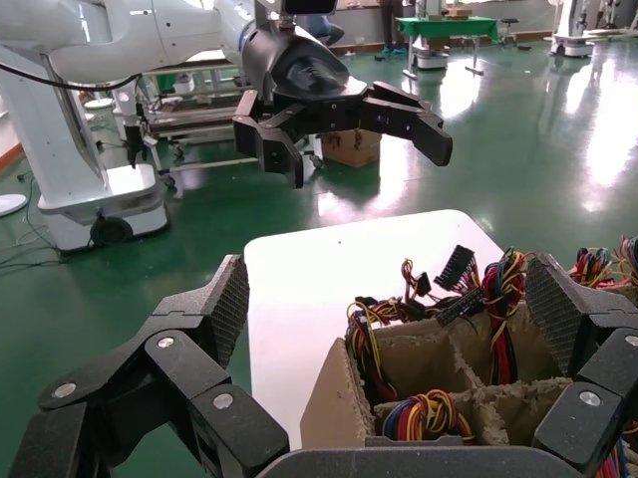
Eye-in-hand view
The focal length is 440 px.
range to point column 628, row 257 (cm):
42
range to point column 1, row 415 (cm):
153
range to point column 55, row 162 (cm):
208
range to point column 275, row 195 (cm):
274
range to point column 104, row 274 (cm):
216
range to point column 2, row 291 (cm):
212
